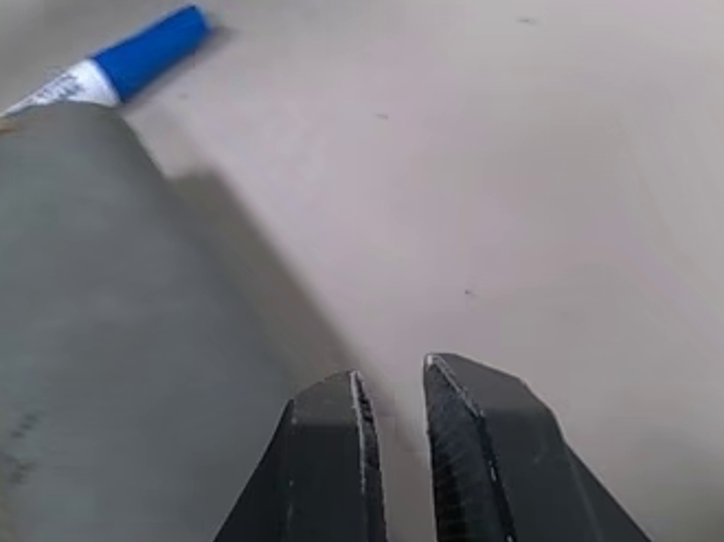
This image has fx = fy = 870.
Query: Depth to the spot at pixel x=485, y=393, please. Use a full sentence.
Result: The depth of the spot at pixel x=485, y=393 is 0.083 m.
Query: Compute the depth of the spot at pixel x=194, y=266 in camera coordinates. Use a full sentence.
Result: Measured from the camera, the spot at pixel x=194, y=266 is 0.160 m away.
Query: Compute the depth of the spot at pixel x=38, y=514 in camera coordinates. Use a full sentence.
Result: The camera is separated from the spot at pixel x=38, y=514 by 0.121 m.
